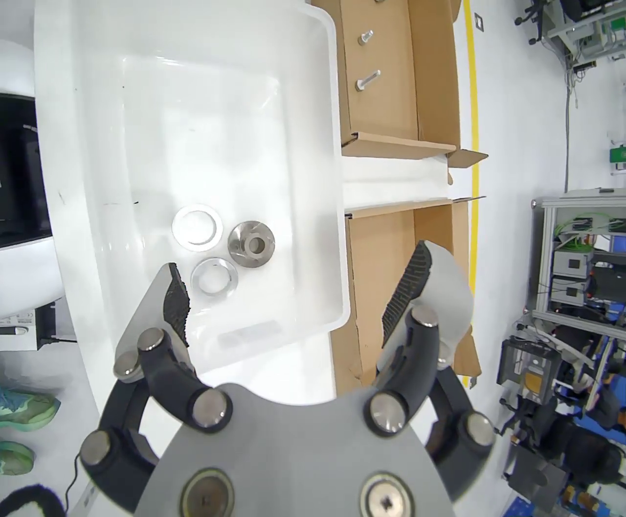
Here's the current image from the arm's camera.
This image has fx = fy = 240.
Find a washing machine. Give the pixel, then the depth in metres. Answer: not in this picture
Where along the depth axis is point (493, 397), counting from the camera? In metres, please. Round it. Answer: 2.23
